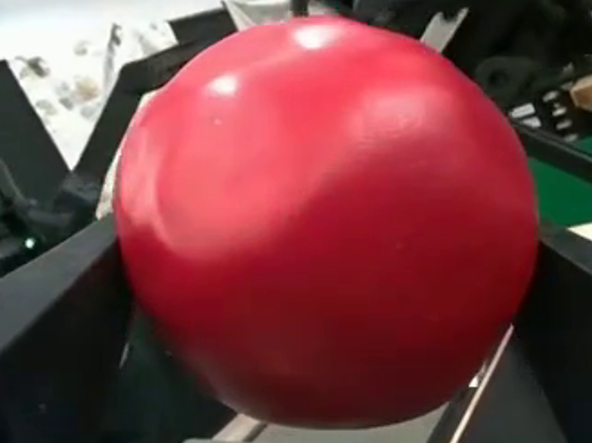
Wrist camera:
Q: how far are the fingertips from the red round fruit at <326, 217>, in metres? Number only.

0.032

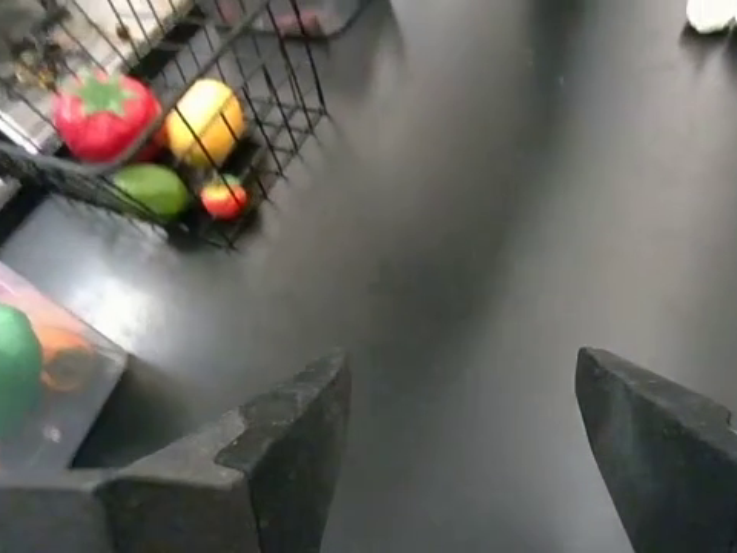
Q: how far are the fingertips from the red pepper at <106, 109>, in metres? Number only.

0.365

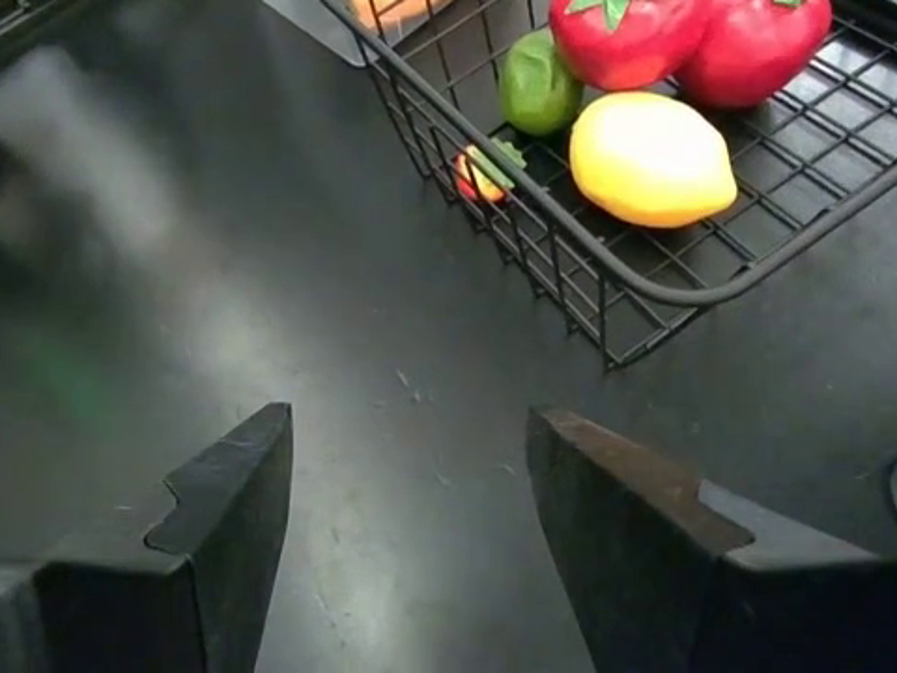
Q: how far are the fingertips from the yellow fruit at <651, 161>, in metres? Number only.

0.220

